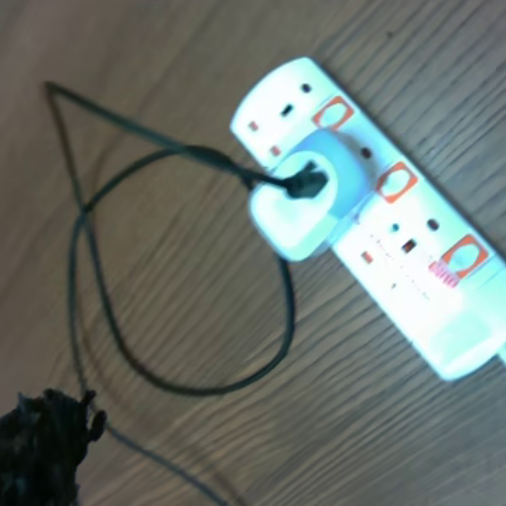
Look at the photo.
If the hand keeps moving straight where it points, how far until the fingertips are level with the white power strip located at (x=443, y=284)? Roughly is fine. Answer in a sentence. Projected onto the approach axis, the distance from the fingertips to the white power strip comes to 14 cm.
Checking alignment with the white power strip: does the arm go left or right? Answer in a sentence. To bring the tool in line with the white power strip, nudge it right.
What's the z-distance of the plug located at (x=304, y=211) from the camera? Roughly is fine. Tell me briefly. The plug located at (x=304, y=211) sits 24 cm from the camera.
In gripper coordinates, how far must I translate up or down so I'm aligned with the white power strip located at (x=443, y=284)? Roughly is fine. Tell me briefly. You'd move 5 cm down.
